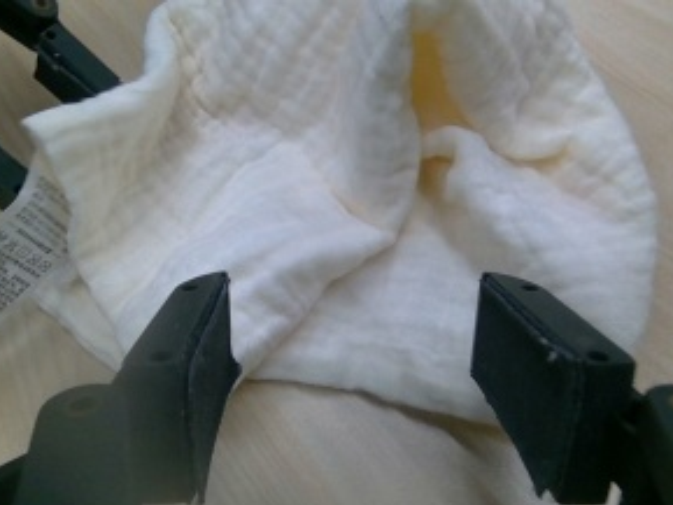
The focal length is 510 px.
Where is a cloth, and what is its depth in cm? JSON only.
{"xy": [352, 150], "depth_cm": 13.9}
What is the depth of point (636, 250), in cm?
11.8
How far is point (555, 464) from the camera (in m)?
0.074
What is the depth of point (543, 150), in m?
0.135
